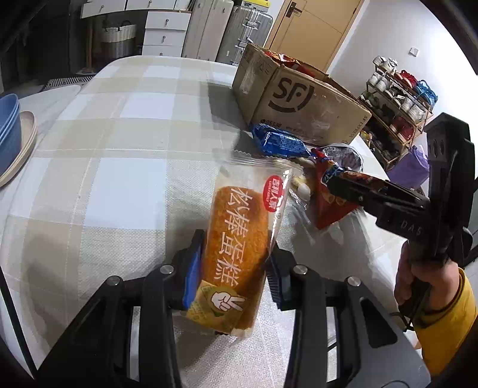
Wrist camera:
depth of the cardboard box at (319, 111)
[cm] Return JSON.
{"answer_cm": 22.9}
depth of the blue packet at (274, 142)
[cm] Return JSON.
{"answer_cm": 19.9}
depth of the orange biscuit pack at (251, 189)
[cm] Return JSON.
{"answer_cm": 10.7}
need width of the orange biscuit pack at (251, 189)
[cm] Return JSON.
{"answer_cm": 3.6}
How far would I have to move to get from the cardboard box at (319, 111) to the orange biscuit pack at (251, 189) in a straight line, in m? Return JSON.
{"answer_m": 0.199}
